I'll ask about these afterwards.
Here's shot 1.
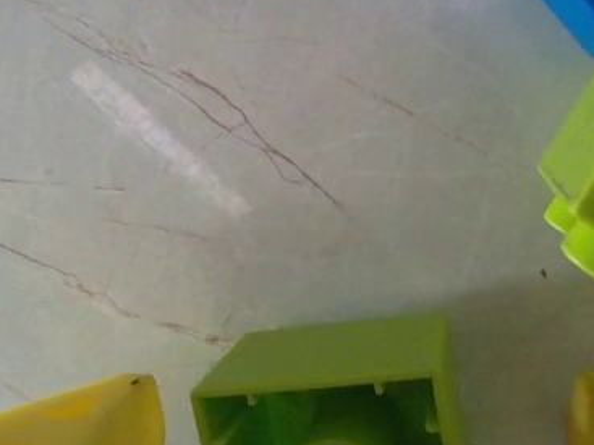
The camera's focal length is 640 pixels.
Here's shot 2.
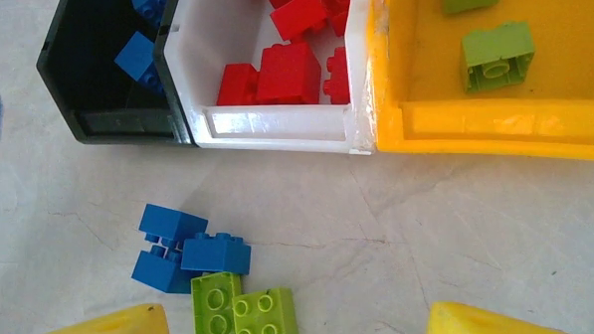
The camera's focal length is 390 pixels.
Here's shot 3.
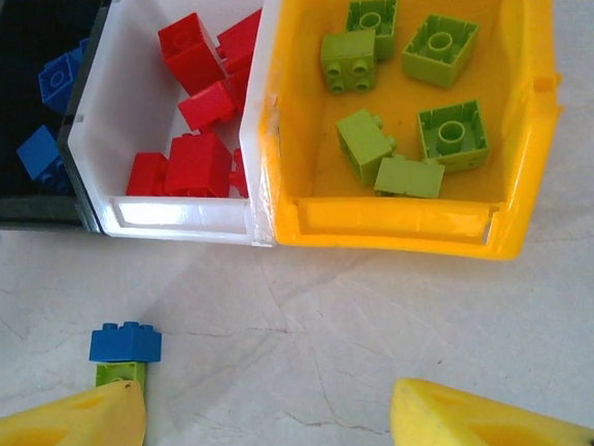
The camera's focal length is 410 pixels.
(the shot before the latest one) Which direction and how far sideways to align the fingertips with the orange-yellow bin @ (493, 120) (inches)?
Right by 3.7 inches
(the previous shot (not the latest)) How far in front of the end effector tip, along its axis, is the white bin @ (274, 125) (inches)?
6.1 inches
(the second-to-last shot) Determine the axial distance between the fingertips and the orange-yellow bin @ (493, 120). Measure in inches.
4.3 inches
